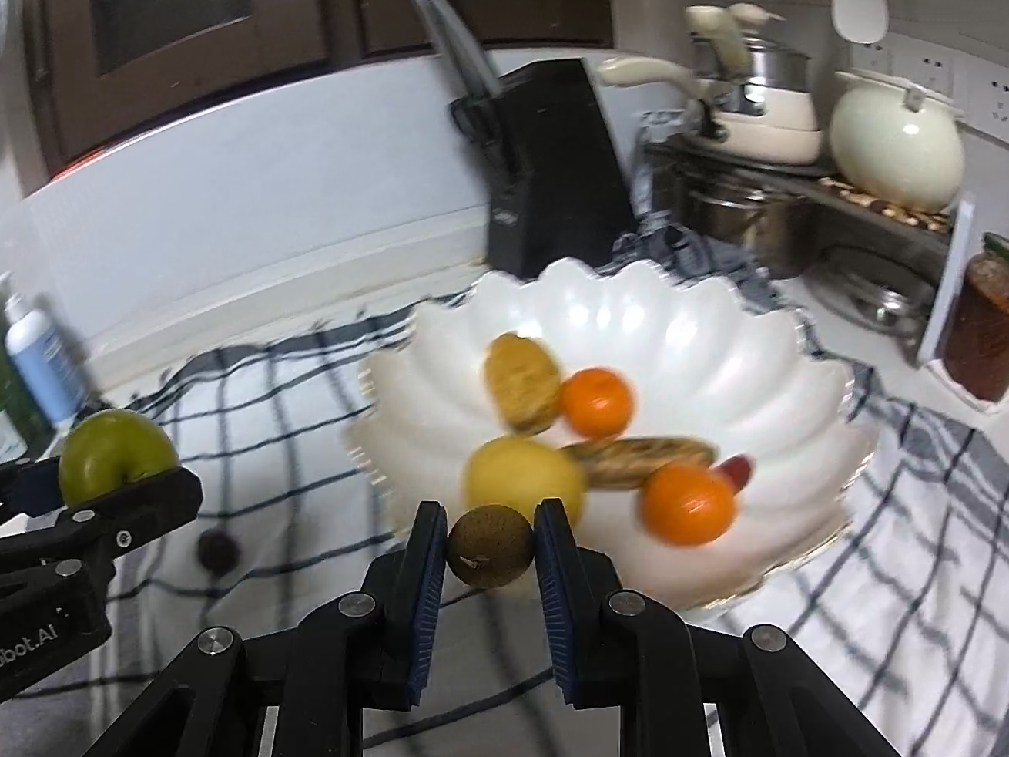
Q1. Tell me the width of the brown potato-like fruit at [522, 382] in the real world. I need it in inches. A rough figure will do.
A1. 2

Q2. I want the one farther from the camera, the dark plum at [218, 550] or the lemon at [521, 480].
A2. dark plum

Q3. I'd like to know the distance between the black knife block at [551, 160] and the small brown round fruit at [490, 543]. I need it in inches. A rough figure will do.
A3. 16

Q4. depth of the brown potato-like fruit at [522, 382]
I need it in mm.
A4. 296

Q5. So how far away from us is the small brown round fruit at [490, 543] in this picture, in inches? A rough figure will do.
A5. 4

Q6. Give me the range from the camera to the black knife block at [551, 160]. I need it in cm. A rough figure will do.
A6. 41

